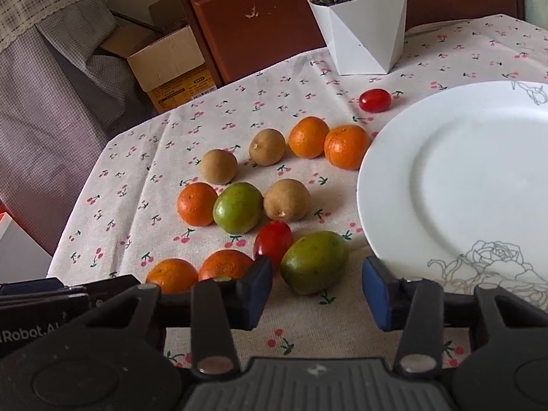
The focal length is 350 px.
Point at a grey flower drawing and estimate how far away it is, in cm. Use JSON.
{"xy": [491, 265], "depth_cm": 14.7}
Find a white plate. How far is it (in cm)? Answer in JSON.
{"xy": [529, 190], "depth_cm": 17.2}
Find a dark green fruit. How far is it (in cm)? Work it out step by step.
Position in the image: (237, 211)
Opposite edges: (223, 230), (254, 186)
Size in pixels = √((254 − 223)² + (230 − 186)²) = 54 px
Real size ≈ 3.2 cm
Depth = focal length × real size ÷ size in pixels = 350 × 3.2 ÷ 54 = 20.7 cm
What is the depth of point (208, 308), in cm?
7.7
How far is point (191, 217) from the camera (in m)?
0.216
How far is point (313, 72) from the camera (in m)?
0.382
